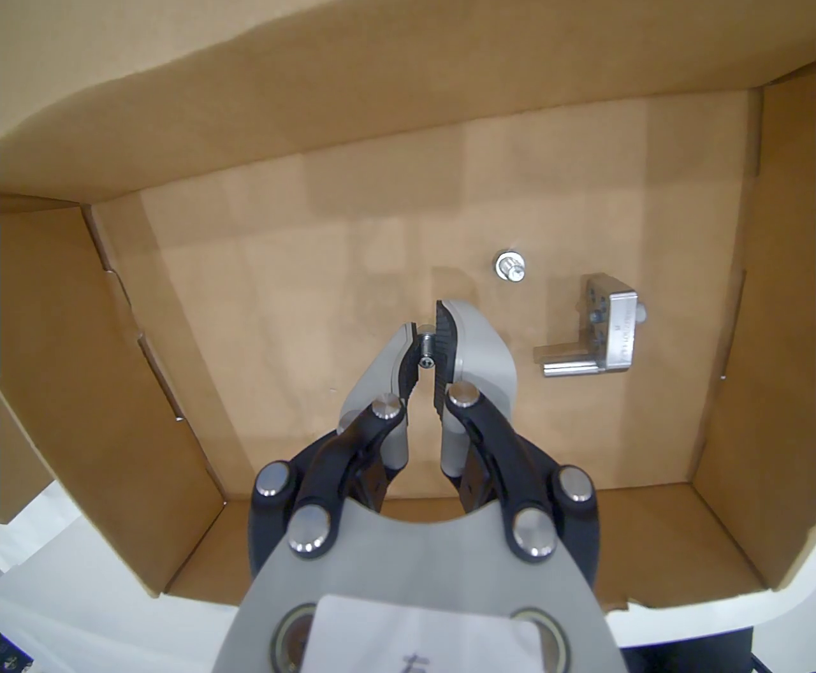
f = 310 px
Can you estimate how wide the flanged bolt actually is?
12 millimetres.
how far apart the small screw at (426,351) and the L-shaped bracket at (605,334)
A) 126 millimetres B) 73 millimetres
B
